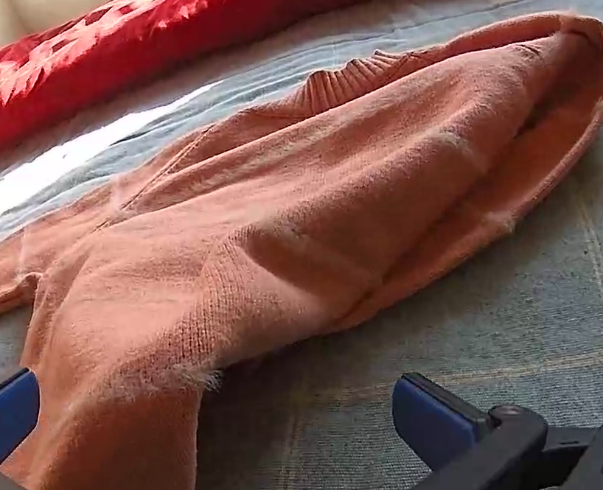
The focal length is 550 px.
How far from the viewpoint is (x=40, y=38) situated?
1.192 m

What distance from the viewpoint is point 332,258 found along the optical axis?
26.7 centimetres

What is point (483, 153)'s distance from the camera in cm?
31.0

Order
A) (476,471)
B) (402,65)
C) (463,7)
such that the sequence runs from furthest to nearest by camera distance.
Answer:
(463,7)
(402,65)
(476,471)

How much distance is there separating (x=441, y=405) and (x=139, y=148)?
1.825 feet

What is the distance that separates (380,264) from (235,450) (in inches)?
4.63

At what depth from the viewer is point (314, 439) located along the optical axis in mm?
242

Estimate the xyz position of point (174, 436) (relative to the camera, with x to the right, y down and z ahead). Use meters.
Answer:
(-0.037, 0.058, 0.155)

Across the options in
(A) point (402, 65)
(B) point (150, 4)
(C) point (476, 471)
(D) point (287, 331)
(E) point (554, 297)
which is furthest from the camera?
(B) point (150, 4)

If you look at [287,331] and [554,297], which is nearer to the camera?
[287,331]

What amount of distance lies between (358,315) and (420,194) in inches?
2.81

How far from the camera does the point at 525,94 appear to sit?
13.10 inches

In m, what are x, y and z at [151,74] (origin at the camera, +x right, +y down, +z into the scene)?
(-0.227, -0.266, 0.798)

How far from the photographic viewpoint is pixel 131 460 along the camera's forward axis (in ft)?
0.485

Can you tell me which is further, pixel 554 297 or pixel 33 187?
pixel 33 187

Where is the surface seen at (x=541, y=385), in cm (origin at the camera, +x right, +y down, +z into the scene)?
(10.9, 6.2, 22.4)

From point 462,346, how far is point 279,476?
0.106 meters

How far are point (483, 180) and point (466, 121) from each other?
3.8cm

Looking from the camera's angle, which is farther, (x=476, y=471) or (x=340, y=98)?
(x=340, y=98)

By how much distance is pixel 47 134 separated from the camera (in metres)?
0.837

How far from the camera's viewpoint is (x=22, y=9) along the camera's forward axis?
7.941 ft

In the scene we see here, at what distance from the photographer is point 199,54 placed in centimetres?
78.3

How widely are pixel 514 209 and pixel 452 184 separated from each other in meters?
0.040
